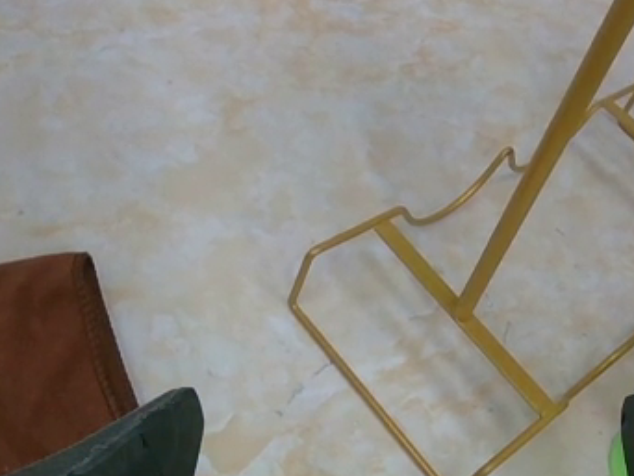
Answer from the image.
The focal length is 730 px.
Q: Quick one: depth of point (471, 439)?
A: 398 millimetres
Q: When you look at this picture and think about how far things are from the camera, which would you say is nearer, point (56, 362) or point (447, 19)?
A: Point (56, 362)
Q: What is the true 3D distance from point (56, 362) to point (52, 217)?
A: 103 millimetres
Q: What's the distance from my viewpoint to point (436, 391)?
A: 414 millimetres
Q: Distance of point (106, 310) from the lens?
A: 407 millimetres
